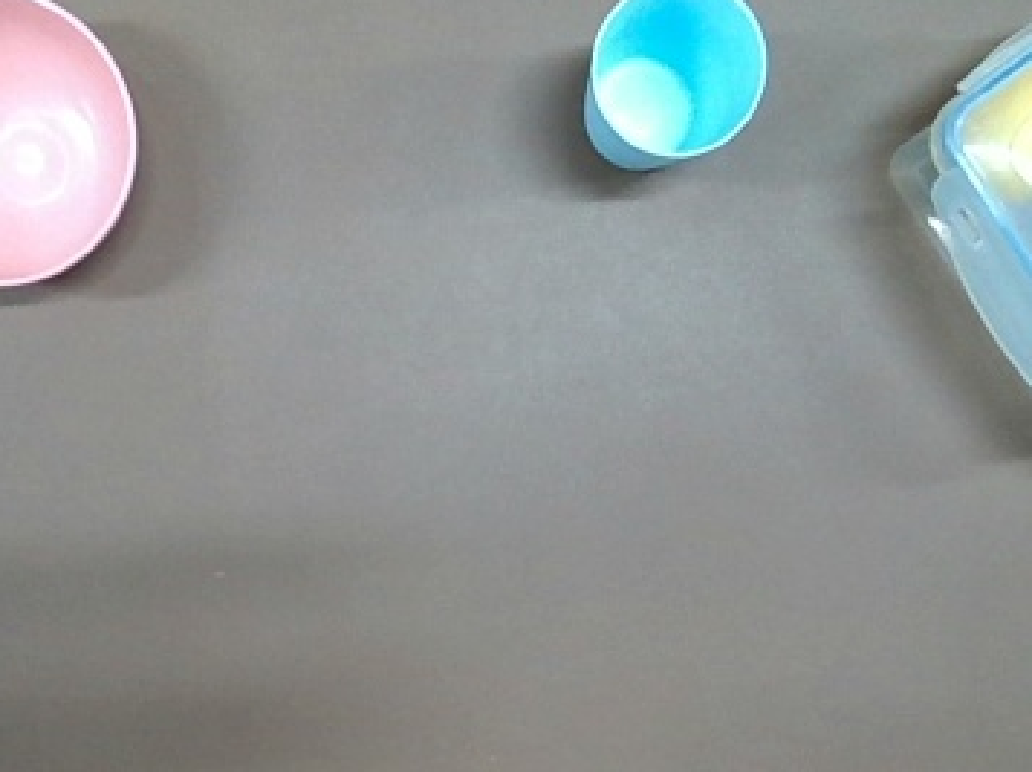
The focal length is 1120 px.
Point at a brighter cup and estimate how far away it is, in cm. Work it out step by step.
Location: (680, 50)
Endpoints: (591, 73), (764, 73)
Apparent span = 764 − 591 = 173 px
Actual span ≈ 8.4 cm
Distance from the camera = focal length × actual span ÷ apparent span = 1120 × 8.4 ÷ 173 = 54.4 cm
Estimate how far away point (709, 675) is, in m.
0.602
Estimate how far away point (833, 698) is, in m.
0.603
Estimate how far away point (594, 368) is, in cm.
58.0
